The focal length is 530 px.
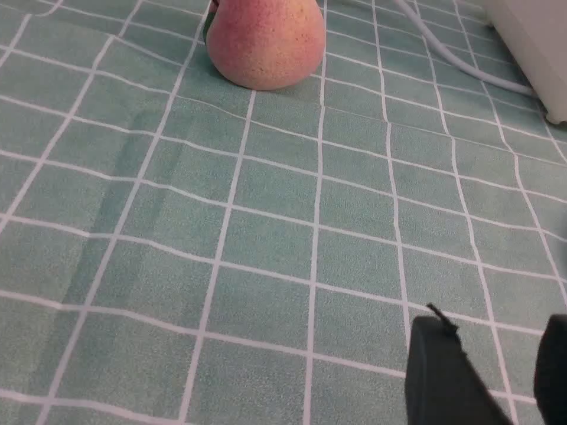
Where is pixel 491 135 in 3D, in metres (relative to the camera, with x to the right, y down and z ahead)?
(0.158, -0.059, 0.408)

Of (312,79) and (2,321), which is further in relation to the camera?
(312,79)

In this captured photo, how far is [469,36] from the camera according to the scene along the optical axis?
1.775ft

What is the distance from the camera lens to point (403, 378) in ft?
0.739

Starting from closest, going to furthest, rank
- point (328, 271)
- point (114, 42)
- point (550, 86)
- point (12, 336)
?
point (12, 336) → point (328, 271) → point (114, 42) → point (550, 86)

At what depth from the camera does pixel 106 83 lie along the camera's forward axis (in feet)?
0.944

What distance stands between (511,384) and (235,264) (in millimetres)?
136

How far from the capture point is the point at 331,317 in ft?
0.768

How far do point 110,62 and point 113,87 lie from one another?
2.2 cm

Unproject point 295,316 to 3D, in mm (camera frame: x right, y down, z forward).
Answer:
(5, 44, 228)

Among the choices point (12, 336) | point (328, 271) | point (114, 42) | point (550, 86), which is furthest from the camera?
point (550, 86)

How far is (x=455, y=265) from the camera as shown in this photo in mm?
288

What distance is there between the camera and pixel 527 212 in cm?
35.0

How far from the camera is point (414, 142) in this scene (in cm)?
36.1

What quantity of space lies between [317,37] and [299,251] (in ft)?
0.452

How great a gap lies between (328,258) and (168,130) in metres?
0.107

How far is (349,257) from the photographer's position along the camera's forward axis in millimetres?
263

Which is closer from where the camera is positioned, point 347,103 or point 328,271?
point 328,271

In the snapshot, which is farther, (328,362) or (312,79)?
(312,79)

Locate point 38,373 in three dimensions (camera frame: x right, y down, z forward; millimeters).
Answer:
(-80, 53, 174)

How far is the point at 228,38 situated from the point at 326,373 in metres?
0.193

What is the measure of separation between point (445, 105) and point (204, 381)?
1.015 feet

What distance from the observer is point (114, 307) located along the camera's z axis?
0.200m
